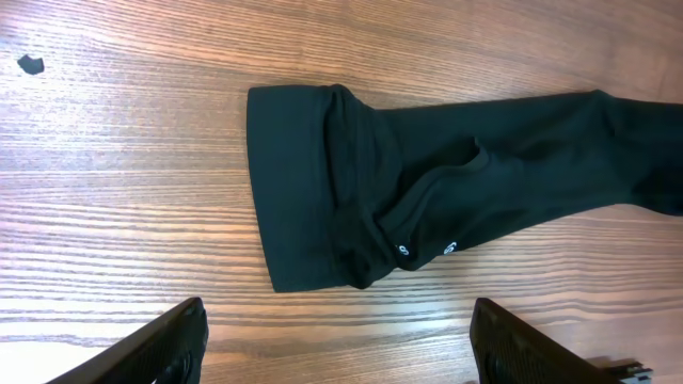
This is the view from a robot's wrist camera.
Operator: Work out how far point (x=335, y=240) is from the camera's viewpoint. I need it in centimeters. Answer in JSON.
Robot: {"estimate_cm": 33.1}
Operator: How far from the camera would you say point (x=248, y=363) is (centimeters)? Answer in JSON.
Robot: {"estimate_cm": 33.5}
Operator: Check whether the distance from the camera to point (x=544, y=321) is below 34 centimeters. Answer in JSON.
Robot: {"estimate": false}
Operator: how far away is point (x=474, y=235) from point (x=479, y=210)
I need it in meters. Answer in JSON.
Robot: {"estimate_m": 0.029}
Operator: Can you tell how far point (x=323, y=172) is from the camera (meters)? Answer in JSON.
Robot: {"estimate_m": 0.322}
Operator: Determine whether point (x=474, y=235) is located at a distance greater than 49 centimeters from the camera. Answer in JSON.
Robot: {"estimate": false}
